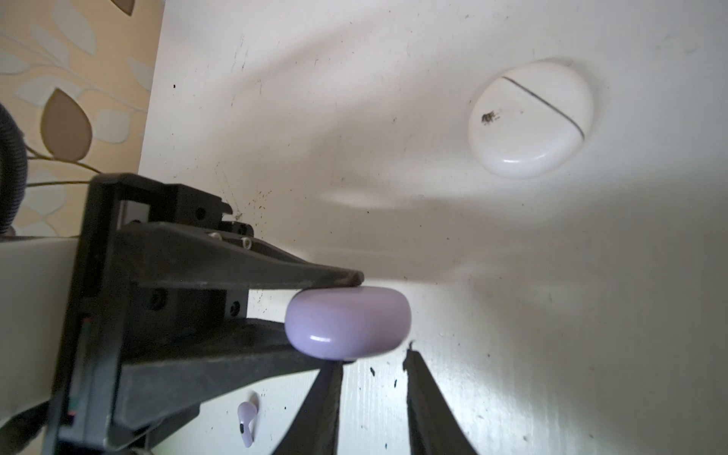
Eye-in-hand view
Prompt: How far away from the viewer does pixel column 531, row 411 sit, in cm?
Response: 11.5 centimeters.

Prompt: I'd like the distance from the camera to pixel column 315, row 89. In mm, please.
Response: 222 millimeters.

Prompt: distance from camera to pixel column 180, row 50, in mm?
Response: 421 millimeters.

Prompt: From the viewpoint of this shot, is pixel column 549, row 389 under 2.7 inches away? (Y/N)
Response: N.

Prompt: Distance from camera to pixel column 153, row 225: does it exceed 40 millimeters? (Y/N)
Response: Y.

